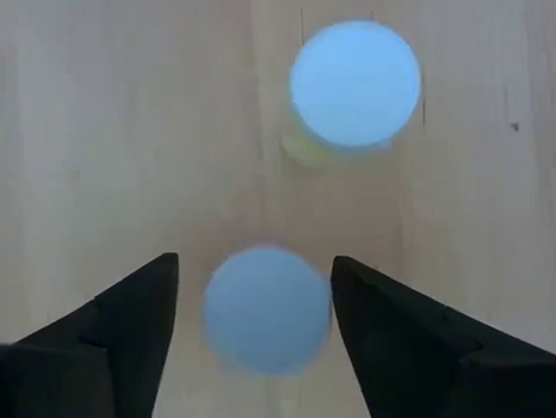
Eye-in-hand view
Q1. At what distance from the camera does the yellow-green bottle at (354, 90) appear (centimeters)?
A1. 7.8 centimeters

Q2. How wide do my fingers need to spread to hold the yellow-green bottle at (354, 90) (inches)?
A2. 1.0 inches

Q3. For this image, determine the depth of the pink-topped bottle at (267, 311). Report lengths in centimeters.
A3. 8.1 centimeters

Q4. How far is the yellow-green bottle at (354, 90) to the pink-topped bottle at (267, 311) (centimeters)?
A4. 4.9 centimeters

